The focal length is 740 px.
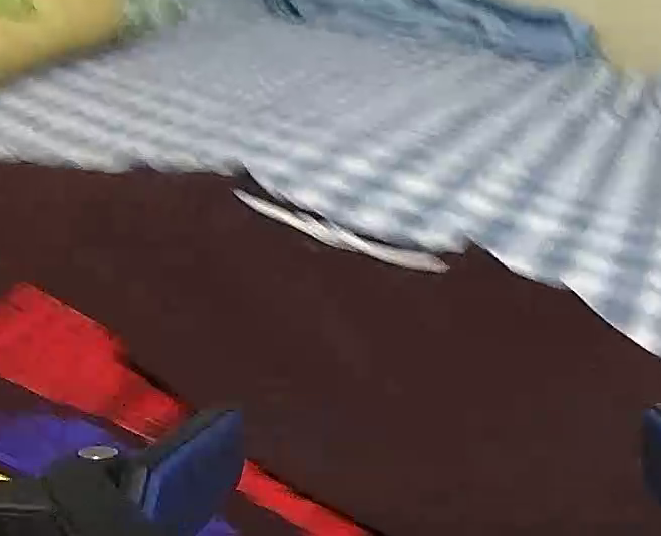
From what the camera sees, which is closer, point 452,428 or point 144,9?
point 452,428

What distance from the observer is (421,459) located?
0.391m

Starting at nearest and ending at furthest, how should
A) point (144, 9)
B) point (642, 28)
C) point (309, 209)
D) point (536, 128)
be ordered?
point (309, 209)
point (536, 128)
point (144, 9)
point (642, 28)

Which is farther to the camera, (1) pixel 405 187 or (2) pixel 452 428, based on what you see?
(1) pixel 405 187

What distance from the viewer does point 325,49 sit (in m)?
1.146

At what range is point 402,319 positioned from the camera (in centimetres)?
50.8

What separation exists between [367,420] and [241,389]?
0.243ft

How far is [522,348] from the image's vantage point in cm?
48.6

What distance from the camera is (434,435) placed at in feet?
1.338

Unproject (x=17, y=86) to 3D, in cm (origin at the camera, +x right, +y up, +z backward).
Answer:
(-40.3, 22.2, -87.5)

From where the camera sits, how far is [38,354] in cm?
43.3

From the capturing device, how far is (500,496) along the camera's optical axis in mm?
366

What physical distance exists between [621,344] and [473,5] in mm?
985

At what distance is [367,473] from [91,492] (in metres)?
0.306

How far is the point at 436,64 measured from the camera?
1.134 metres

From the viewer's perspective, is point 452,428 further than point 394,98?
No

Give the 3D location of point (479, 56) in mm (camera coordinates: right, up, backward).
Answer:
(249, 360, -1223)

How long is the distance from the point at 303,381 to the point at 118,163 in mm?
358

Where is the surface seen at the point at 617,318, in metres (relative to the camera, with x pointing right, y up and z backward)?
(0.216, -0.040, -0.540)

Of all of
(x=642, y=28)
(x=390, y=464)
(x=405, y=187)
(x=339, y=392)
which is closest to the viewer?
(x=390, y=464)

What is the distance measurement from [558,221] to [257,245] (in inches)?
11.37

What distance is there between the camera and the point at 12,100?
0.831 m

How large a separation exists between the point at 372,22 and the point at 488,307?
90.4 centimetres
